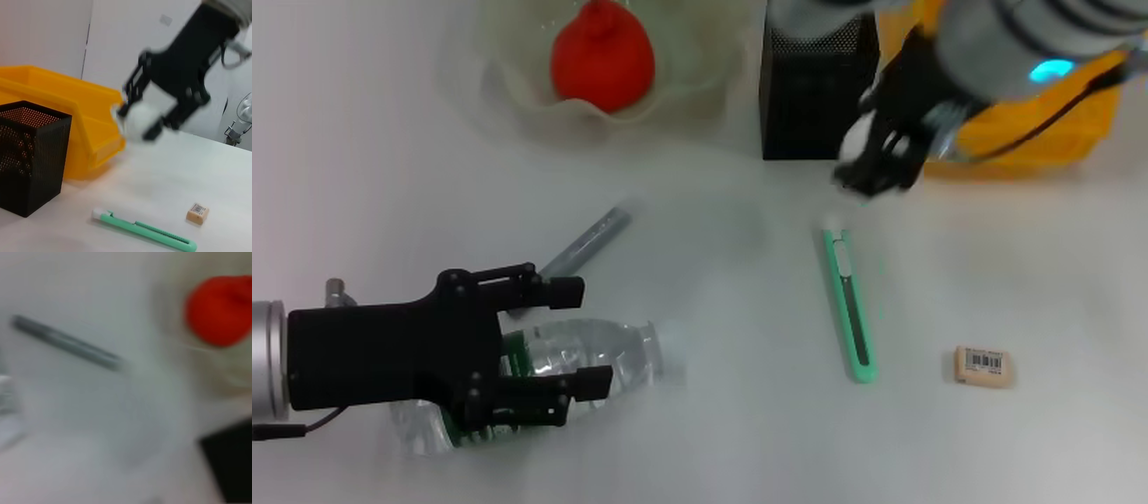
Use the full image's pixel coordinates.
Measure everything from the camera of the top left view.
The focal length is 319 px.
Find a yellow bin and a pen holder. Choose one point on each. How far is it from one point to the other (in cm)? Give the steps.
Yellow bin: pixel (62, 102), depth ≈ 42.2 cm
Pen holder: pixel (22, 158), depth ≈ 34.1 cm
Offset across the image ≈ 6.9 cm
Depth offset = 42.2 - 34.1 = 8.1 cm
Distance = √(offset across the image² + depth offset²) = √(6.9² + 8.1²) = 10.6 cm
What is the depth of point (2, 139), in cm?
34.2
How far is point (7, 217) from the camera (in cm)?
35.7
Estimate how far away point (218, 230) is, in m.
0.421
